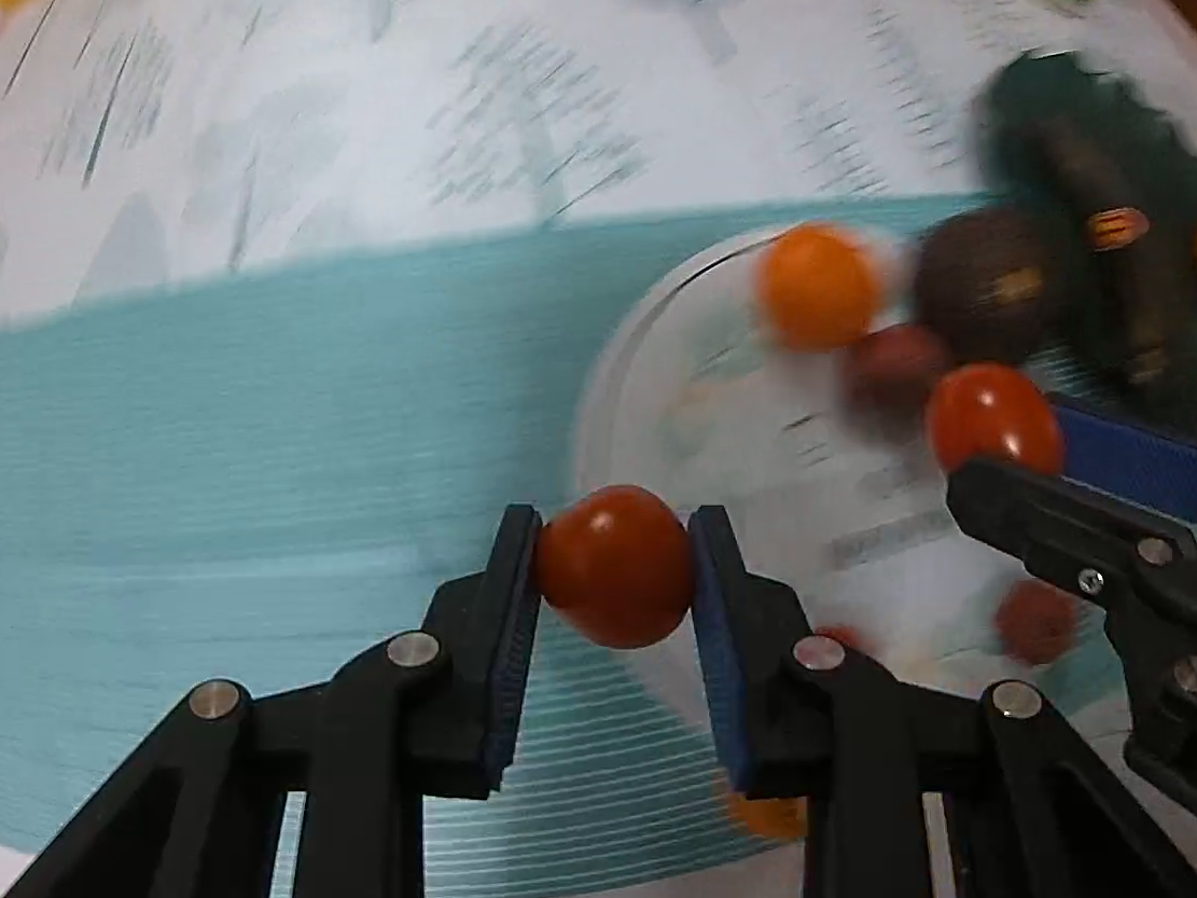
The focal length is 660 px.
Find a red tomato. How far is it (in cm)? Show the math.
Pixel: (616, 555)
Edges: (566, 619), (672, 513)
Span in pixels = √((672 − 566)² + (619 − 513)²) = 150 px
True span ≈ 2.5 cm
Distance = focal length × true span ÷ span in pixels = 660 × 2.5 ÷ 150 = 11.0 cm
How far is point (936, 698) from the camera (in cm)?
6.9
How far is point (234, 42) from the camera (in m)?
0.280
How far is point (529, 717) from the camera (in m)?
0.171
